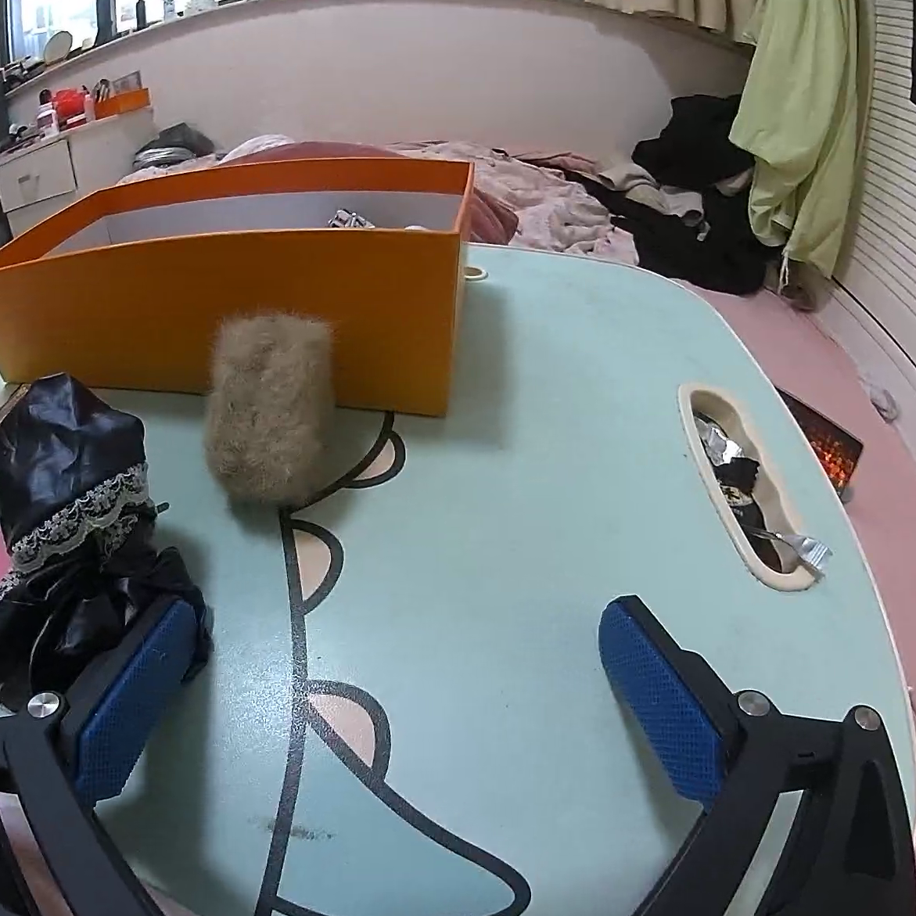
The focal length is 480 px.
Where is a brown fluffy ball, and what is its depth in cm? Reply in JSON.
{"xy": [269, 407], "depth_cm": 12.6}
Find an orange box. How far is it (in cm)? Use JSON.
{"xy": [116, 294], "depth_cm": 14.8}
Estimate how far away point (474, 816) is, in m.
0.082
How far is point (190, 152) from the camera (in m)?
1.166
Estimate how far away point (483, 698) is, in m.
0.102
